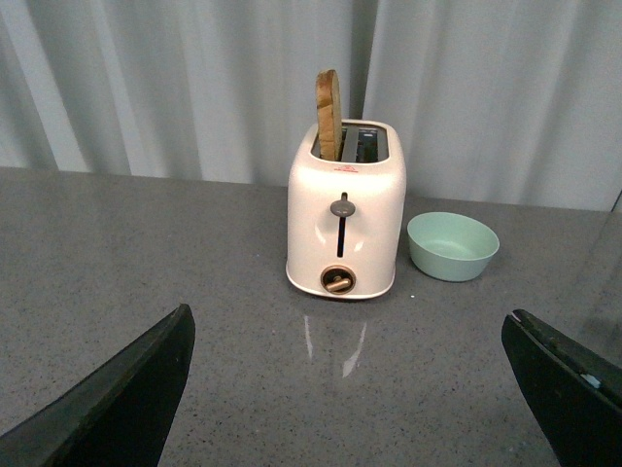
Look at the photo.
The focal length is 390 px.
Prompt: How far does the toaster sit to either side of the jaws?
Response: Right: 2.6 cm

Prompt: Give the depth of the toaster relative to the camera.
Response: About 37.1 cm

